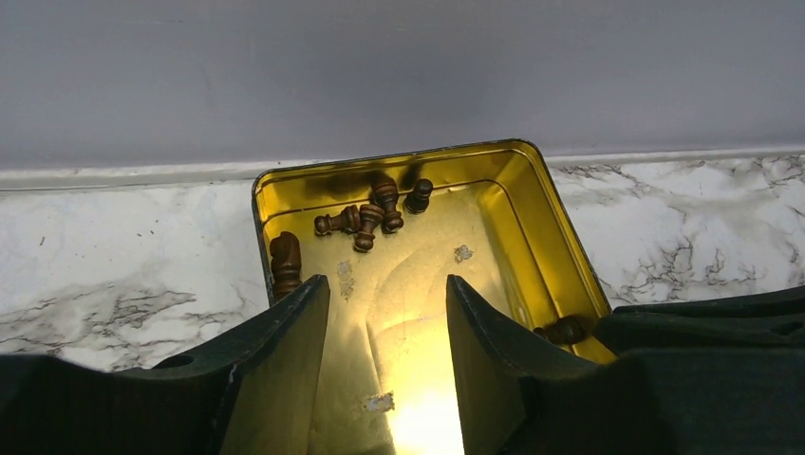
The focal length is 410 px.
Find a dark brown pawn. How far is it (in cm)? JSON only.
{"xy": [370, 210], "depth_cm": 25.4}
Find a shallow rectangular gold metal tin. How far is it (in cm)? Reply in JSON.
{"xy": [496, 213], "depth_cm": 27.9}
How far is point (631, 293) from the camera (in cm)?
28.9
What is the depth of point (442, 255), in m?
0.267
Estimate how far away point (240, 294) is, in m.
0.234
